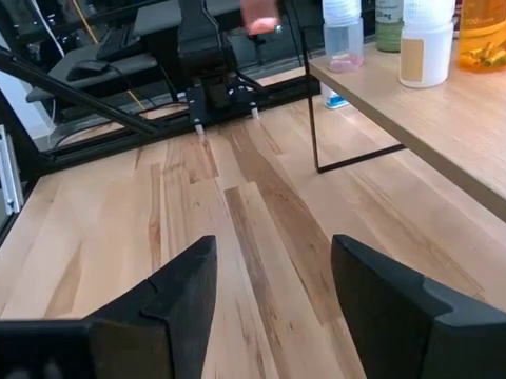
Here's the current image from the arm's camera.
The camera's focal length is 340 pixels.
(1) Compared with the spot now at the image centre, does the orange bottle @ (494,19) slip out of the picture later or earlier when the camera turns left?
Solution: Earlier
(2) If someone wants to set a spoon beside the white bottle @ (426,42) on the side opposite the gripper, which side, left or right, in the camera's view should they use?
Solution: Right
